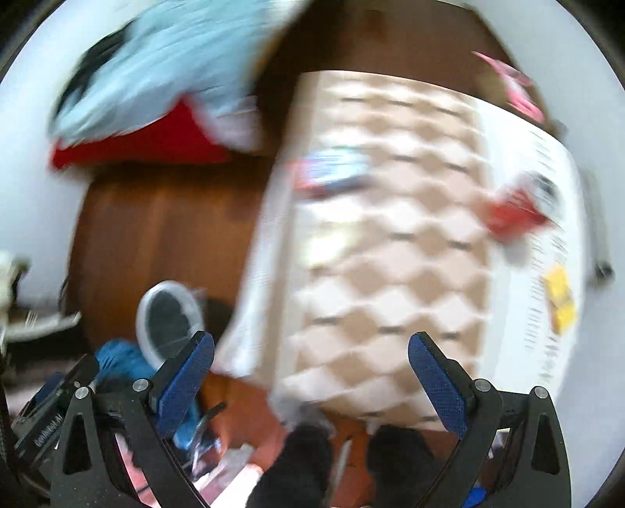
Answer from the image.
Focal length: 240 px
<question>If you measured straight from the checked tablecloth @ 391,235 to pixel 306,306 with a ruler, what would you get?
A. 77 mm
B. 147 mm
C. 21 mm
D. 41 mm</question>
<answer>B</answer>
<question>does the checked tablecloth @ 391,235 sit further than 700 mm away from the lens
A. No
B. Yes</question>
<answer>A</answer>
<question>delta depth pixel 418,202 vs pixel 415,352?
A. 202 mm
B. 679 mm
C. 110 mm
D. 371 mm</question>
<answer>A</answer>
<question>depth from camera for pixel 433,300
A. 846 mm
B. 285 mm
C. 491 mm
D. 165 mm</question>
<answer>B</answer>
